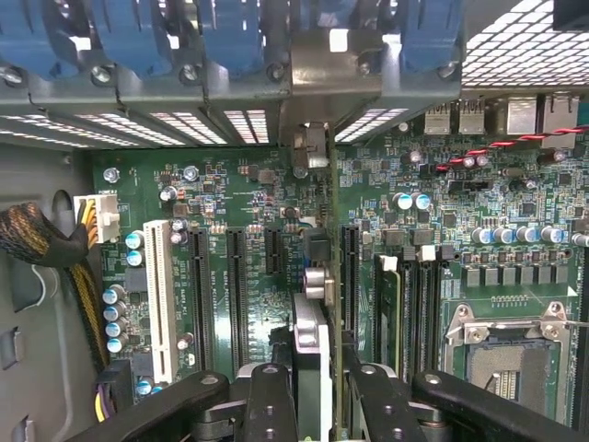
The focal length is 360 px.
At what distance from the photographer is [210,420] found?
0.308ft

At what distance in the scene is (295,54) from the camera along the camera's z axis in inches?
3.29

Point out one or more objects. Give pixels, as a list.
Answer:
- gpu (313,332)

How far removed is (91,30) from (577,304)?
26.5 centimetres

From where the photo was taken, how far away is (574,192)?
20.4 centimetres

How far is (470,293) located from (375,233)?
67mm

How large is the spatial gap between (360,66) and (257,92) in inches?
0.99

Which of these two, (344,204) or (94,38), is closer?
(94,38)

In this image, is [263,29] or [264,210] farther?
[264,210]

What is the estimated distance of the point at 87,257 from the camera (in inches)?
7.20

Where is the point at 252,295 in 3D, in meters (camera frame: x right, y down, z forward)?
(-0.023, 0.039, 0.201)

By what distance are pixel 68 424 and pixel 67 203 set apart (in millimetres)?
108

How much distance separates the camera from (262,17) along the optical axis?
0.077 m

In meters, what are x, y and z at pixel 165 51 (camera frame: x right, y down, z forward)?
(-0.027, -0.037, 0.077)

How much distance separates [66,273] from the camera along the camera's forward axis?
0.577ft

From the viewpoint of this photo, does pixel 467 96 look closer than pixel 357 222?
Yes

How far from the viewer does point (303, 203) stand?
0.647ft

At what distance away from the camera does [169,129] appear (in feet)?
0.425
